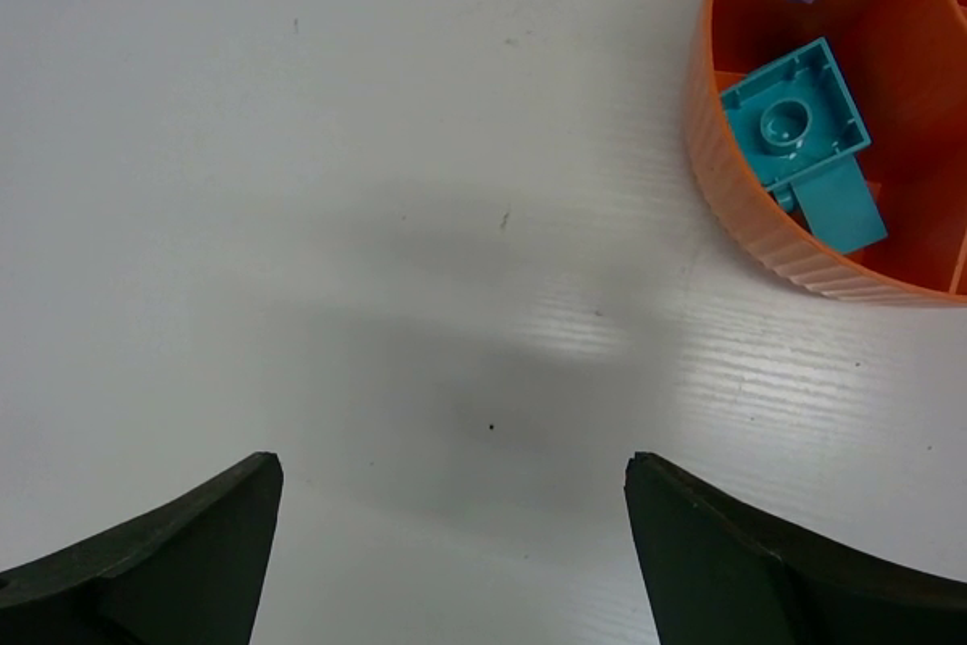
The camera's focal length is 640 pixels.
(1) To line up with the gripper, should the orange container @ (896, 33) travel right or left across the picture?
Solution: Left.
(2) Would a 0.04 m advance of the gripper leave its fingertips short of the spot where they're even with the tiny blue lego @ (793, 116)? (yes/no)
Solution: Yes.
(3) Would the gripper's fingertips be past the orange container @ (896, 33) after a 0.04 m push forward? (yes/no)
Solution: No.
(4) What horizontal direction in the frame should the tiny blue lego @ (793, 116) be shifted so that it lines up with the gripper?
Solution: Left.
